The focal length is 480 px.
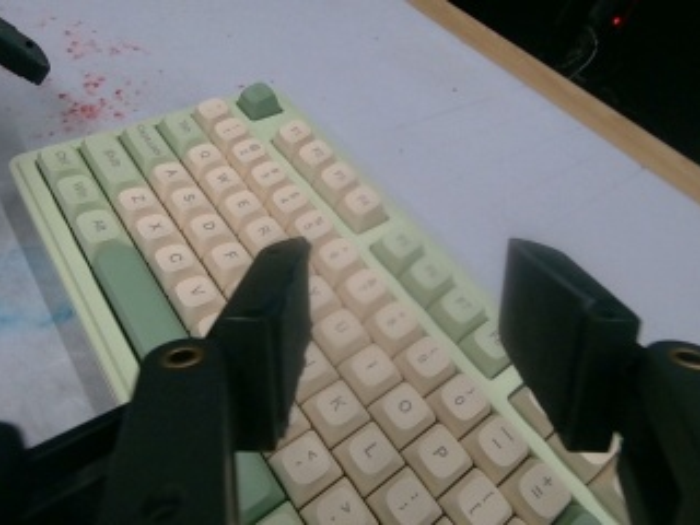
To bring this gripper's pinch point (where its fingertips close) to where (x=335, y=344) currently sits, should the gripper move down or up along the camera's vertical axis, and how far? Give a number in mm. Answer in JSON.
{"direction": "down", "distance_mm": 24}

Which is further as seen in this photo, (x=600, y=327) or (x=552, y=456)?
(x=552, y=456)

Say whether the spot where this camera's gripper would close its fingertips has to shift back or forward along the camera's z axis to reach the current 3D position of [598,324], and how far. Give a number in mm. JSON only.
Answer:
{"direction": "back", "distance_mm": 41}

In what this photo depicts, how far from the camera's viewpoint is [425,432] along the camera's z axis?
16.1cm

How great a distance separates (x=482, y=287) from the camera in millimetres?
249

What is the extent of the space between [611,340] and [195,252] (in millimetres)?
168

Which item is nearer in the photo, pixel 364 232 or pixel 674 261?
pixel 364 232

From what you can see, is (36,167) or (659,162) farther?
(659,162)

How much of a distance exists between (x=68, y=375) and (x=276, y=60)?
268mm

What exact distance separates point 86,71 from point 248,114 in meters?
0.132

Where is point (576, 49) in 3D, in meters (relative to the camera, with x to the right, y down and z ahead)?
(0.821, -0.772, 1.679)

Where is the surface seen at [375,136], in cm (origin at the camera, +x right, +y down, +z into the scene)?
(1.7, -8.5, 32.0)

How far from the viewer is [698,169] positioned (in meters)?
0.394

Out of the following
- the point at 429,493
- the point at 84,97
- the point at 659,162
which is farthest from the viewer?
the point at 659,162

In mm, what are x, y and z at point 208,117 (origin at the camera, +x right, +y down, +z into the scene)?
(-72, -75, 247)

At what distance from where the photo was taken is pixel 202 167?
0.228m

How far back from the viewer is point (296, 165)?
239 mm

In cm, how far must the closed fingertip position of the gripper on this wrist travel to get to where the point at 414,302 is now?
8.6

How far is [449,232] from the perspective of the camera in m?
0.272

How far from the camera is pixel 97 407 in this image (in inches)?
7.04

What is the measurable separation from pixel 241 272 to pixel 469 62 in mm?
323

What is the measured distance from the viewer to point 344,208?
22.0 centimetres

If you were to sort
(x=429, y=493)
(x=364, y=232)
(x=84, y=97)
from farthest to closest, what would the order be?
(x=84, y=97) > (x=364, y=232) > (x=429, y=493)

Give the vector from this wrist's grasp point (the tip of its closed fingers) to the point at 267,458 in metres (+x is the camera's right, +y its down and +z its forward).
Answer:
(-0.039, 0.056, 0.041)

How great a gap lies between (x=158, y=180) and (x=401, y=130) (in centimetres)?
17.5

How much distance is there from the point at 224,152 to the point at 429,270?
121mm

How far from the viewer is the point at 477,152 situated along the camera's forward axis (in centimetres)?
32.9
